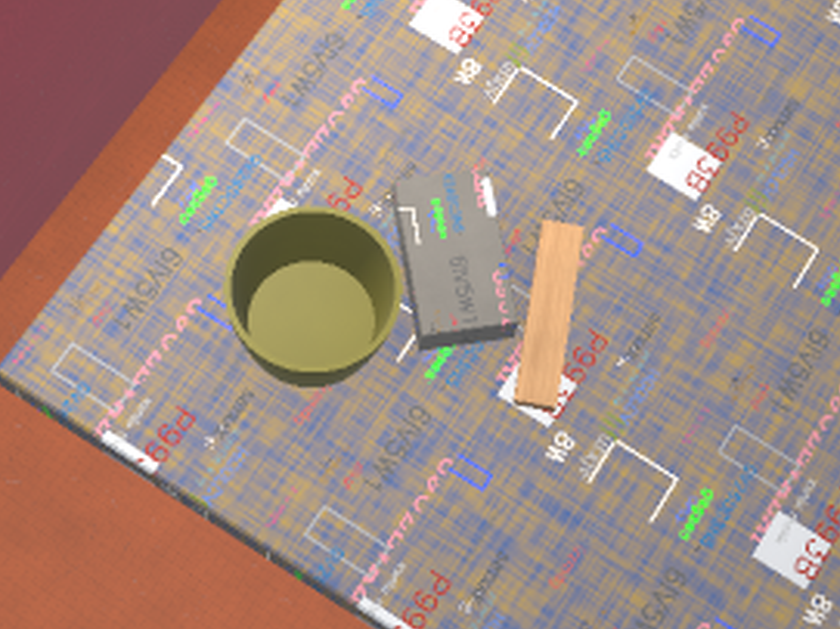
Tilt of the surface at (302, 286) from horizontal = 0°
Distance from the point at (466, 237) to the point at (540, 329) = 72 mm
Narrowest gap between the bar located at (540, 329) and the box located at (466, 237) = 6 mm
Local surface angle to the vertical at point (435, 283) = 90°
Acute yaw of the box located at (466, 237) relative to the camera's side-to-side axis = 80°
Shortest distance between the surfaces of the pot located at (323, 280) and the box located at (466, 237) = 14 mm
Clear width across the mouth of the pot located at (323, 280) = 94 mm
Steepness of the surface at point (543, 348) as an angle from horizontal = 0°
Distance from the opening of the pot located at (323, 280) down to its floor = 57 mm
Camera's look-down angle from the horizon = 70°
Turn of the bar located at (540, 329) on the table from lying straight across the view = 80°
